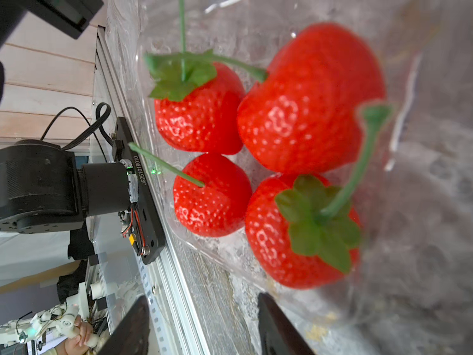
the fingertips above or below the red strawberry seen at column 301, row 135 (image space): Below
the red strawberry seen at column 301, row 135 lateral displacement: Right: 2.5 cm
